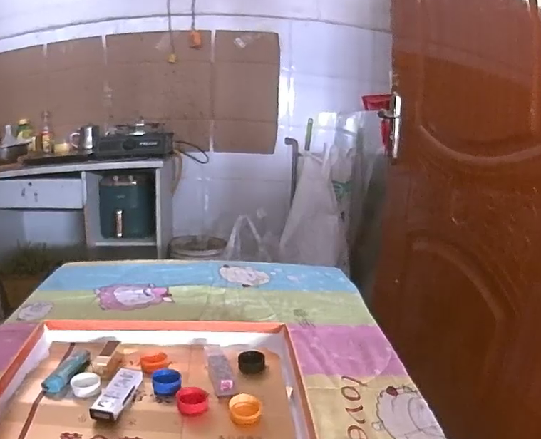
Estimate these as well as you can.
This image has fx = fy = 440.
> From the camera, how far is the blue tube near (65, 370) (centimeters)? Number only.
39.8
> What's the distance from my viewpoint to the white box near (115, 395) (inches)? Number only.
14.3
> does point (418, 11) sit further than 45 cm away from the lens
Yes.
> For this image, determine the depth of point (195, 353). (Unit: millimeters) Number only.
482
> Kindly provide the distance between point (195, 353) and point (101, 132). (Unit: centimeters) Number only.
197.5
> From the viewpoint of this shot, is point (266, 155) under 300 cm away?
Yes.
